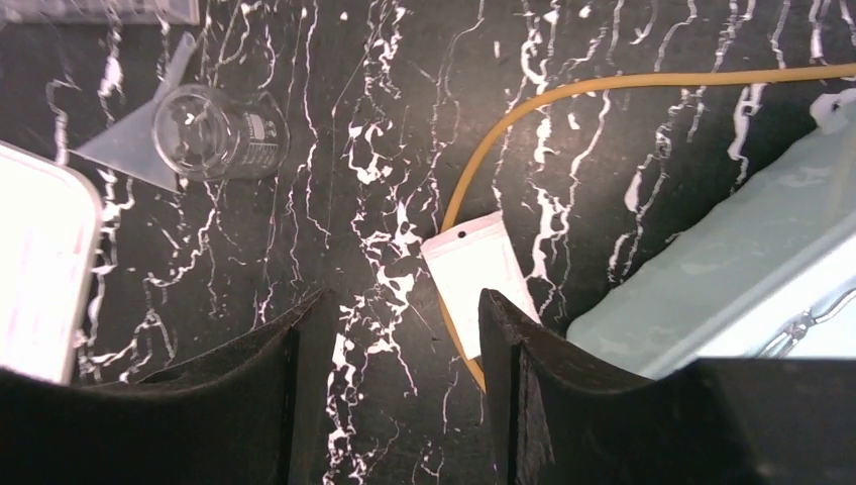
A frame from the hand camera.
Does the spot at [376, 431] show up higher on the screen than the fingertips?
No.
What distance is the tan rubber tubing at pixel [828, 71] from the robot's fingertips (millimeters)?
317 millimeters.
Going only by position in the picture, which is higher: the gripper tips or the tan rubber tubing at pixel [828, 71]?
The tan rubber tubing at pixel [828, 71].
